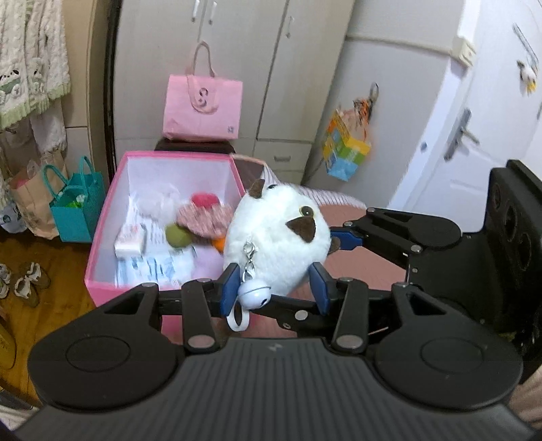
(1) What's the depth to pixel (423, 184)?
Solution: 84.1 cm
(2) Could you estimate how far pixel (439, 74) is from the camera?
Solution: 60.2 cm
(3) Work out whether pixel (92, 174) or pixel (269, 101) is the more distant one.
Solution: pixel (269, 101)
(4) Depth of pixel (248, 19) from the viewer?
Solution: 83.4 cm
